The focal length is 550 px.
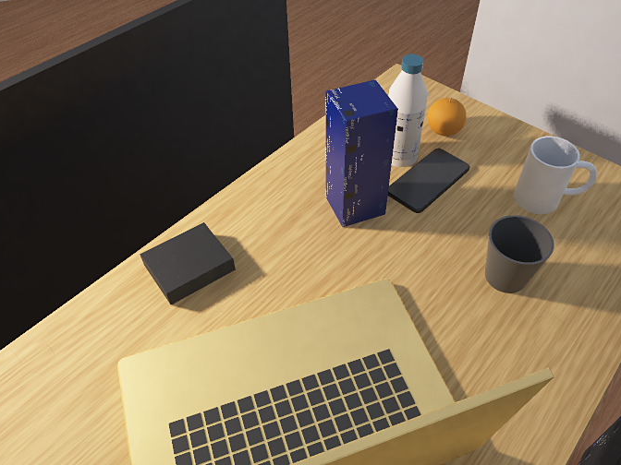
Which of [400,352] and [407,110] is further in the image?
[407,110]

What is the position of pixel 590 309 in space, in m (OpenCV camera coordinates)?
(0.367, 0.101, 0.707)

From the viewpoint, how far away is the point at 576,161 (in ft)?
2.47

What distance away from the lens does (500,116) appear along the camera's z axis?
0.97m

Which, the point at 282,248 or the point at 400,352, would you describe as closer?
the point at 400,352

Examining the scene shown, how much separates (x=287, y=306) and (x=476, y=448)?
0.28 metres

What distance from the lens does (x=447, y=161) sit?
2.896ft

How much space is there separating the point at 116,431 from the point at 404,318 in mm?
355

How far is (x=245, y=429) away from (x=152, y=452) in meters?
0.10

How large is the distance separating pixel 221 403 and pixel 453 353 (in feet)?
0.92

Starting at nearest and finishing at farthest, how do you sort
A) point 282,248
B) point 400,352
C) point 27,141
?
point 400,352 < point 282,248 < point 27,141

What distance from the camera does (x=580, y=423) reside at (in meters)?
0.61

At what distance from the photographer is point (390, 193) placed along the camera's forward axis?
84.0 cm

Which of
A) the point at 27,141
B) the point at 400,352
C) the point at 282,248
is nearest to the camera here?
the point at 400,352

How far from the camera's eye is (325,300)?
2.338ft

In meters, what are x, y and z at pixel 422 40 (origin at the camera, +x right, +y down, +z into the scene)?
(0.566, -0.971, 2.768)

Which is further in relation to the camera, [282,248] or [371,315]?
[282,248]

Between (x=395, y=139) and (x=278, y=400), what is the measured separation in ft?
1.43

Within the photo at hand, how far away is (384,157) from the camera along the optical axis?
0.73m

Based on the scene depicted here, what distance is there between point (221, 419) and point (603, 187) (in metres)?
0.67

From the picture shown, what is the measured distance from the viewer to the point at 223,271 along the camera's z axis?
748 millimetres

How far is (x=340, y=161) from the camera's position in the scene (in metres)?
0.73

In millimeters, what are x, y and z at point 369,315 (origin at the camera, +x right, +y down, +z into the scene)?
(74, 104, 697)
